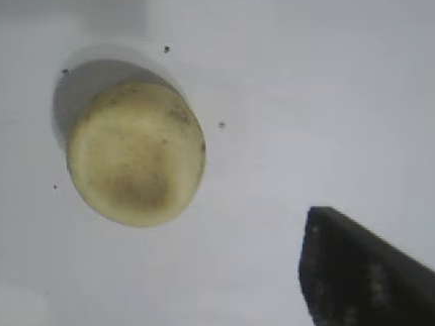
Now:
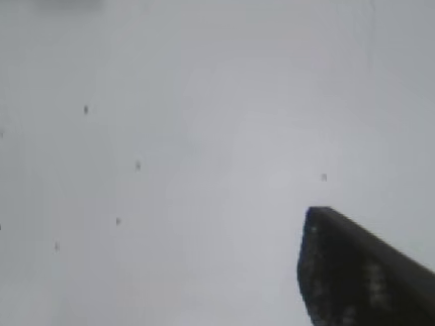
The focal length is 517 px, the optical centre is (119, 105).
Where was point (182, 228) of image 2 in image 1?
[269, 202]
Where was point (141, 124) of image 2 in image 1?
[233, 76]
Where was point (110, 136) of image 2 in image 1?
[196, 88]
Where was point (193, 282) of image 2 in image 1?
[275, 264]
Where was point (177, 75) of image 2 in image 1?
[283, 19]
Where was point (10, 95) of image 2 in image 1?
[85, 31]
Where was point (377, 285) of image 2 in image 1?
on the gripper
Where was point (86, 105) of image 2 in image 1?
[171, 49]
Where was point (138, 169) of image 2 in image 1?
[224, 128]
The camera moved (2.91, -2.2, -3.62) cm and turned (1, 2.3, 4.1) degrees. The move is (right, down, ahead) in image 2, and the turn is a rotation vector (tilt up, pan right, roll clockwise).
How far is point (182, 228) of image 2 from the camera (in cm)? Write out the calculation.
Match in image 1: (269, 202)
Lens distortion: small
Without the rotation = (269, 202) rotated by (-1, -2.3, -4.1) degrees = (254, 200)
Shift in x = 254 − 182 = 72 px
Pixels from centre = 254 − 119 = 135 px
Depth = (focal length × move right − pixels from centre × move ahead) ÷ shift = (517 × 2.91 − 135 × (-3.62)) ÷ 72 = (1504.47 − (-488.7)) ÷ 72 = 1993.17 ÷ 72 = 27.7 cm
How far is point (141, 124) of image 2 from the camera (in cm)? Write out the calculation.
Match in image 1: (233, 76)
Lens distortion: small
Without the rotation = (233, 76) rotated by (-1, -2.3, -4.1) degrees = (209, 78)
Shift in x = 209 − 141 = 68 px
Pixels from centre = 209 − 119 = 90 px
Depth = (focal length × move right − pixels from centre × move ahead) ÷ shift = (517 × 2.91 − 90 × (-3.62)) ÷ 68 = (1504.47 − (-325.8)) ÷ 68 = 1830.27 ÷ 68 = 26.9 cm
